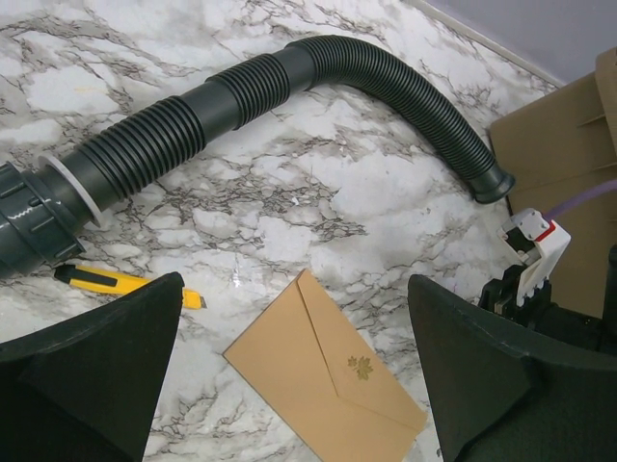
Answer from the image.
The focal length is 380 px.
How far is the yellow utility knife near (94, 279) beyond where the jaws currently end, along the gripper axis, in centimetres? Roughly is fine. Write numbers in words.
seven centimetres

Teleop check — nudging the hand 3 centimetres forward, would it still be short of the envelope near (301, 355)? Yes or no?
yes

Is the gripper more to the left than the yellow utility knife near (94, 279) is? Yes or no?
no

